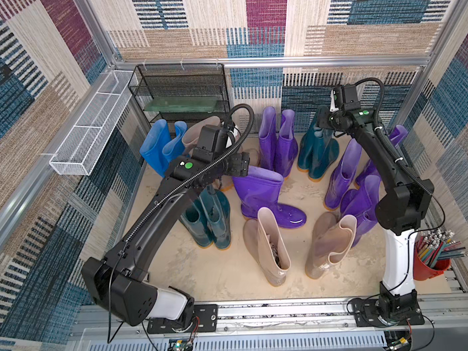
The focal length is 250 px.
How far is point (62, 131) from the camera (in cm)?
70.4
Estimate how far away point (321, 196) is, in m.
1.01
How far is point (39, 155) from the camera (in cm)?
64.1
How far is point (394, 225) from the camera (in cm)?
57.6
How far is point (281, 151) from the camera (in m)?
0.91
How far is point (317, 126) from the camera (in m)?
0.84
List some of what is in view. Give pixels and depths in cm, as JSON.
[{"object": "slim teal rain boot", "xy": [196, 222], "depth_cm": 66.3}, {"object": "large teal rain boot", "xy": [219, 220], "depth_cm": 66.3}, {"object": "blue rain boot standing", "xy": [156, 139], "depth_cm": 84.4}, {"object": "beige short rain boot", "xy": [262, 233], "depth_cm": 63.9}, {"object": "beige boot lying behind", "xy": [339, 234], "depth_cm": 65.3}, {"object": "white wire mesh basket", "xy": [75, 152], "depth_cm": 71.7}]
